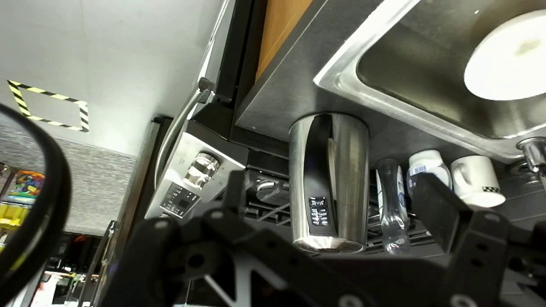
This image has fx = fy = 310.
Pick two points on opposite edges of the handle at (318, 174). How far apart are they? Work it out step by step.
Actual size ≈ 20.2 cm
Endpoints: (316, 115), (321, 235)
Size in the image = √((321 − 316)² + (235 − 115)²) = 120 px
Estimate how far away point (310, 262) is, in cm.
8.5
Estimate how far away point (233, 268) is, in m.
0.10
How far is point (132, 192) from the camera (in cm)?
200.4
